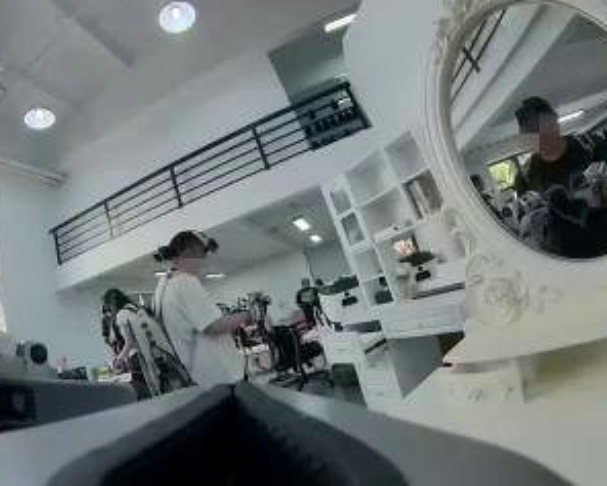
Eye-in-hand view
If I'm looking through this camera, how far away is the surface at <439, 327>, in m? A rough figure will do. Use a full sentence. Seen from the camera, the surface at <439, 327> lies at a depth of 1.8 meters.
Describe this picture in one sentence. A tilted view of a bright indoor workspace with people standing among equipment, a black-railed balcony above, and white furniture with an ornate mirror on the right.
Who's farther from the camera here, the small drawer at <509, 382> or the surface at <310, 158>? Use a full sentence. Between the small drawer at <509, 382> and the surface at <310, 158>, the greater distance from the camera belongs to the surface at <310, 158>.
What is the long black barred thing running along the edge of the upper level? A railing
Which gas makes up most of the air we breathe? Nitrogen
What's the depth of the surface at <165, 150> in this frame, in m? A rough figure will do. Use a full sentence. The image puts the surface at <165, 150> at a depth of 4.6 meters.
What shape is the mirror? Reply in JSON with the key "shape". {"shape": "oval"}
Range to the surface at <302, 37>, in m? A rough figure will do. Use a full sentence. The range from the camera to the surface at <302, 37> is 4.6 meters.
